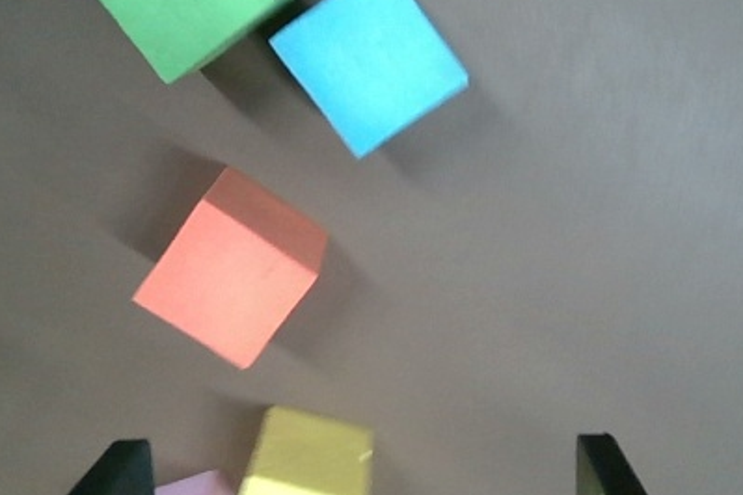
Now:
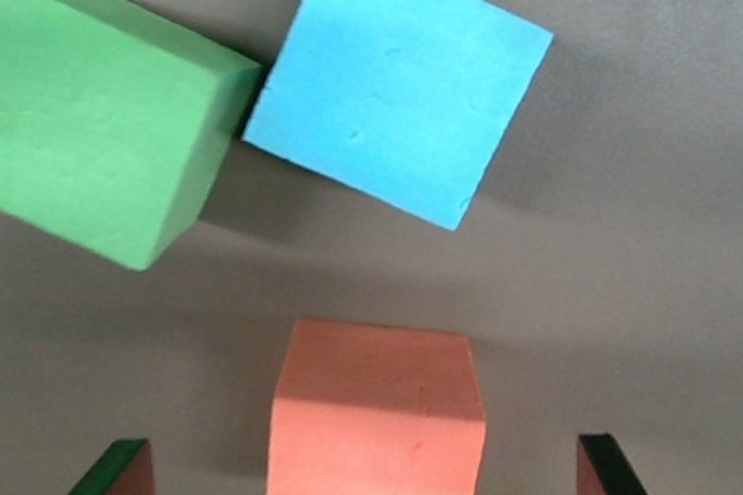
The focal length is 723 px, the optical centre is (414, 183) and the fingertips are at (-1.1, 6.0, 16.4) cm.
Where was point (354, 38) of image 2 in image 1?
[361, 21]
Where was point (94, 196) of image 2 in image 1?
[164, 25]
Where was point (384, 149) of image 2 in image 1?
[344, 91]
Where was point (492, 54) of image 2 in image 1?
[431, 73]
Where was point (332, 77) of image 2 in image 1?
[336, 34]
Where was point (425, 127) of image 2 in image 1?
[373, 92]
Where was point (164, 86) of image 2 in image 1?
out of view
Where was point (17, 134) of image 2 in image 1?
out of view
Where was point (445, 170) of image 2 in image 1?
[371, 122]
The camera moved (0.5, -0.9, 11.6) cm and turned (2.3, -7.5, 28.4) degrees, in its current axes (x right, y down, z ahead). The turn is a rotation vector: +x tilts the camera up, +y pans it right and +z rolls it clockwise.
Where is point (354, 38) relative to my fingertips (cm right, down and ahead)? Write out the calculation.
Match in image 1: (361, 21)
Lens distortion: small
With the camera's turn undone = (361, 21) rotated by (-2.3, 7.5, -28.4) degrees = (389, 72)
Parallax in x = 389 - 354 = 35 px
Pixels from centre = 389 - 414 = -25 px
Depth = (focal length * move right - pixels from centre * move ahead) / parallax = (723 * 0.5 - (-25) * 11.6) / 35 = (361.5 - (-290)) / 35 = 651.5 / 35 = 18.6 cm
Right of the camera = (x - centre x) * depth / focal length = (354 - 414) * 18.6 / 723 = -1.5 cm
Down from the camera = (y - centre y) * depth / focal length = (38 - 183) * 18.6 / 723 = -3.7 cm
Offset = (right, down, depth) - fingertips = (-1.5, -3.7, 18.6) - (-1.1, 6.0, 16.4) = (-0.4, -9.7, 2.2) cm
If I closed now, would that point be between the fingertips? no
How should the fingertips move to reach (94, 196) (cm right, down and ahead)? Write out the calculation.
Match in image 1: (164, 25)
Lens distortion: small
With the camera's turn undone = (164, 25) rotated by (-2.3, 7.5, -28.4) degrees = (228, 169)
Parallax in x = 228 - 94 = 134 px
Pixels from centre = 228 - 414 = -186 px
Depth = (focal length * move right - pixels from centre * move ahead) / parallax = (723 * 0.5 - (-186) * 11.6) / 134 = (361.5 - (-2157.6)) / 134 = 2519.1 / 134 = 18.8 cm
Right of the camera = (x - centre x) * depth / focal length = (94 - 414) * 18.8 / 723 = -8.3 cm
Down from the camera = (y - centre y) * depth / focal length = (196 - 183) * 18.8 / 723 = 0.3 cm
Offset = (right, down, depth) - fingertips = (-8.3, 0.3, 18.8) - (-1.1, 6.0, 16.4) = (-7.2, -5.7, 2.4) cm
If I closed now, would that point be between the fingertips? no
